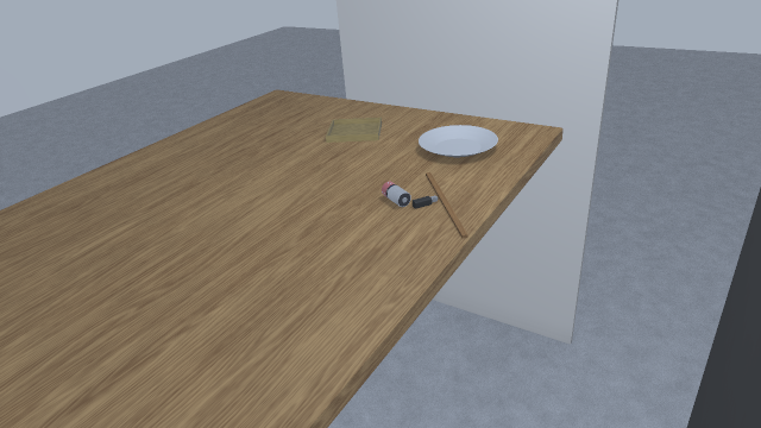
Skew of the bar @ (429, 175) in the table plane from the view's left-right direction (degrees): 80
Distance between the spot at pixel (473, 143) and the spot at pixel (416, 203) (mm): 277
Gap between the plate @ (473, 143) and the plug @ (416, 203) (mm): 139
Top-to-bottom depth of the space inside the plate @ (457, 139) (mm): 17
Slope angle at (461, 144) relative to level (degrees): 1
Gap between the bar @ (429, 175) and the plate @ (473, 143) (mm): 51
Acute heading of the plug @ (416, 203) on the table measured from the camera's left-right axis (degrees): 22
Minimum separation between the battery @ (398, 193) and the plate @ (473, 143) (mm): 138
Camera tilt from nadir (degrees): 60
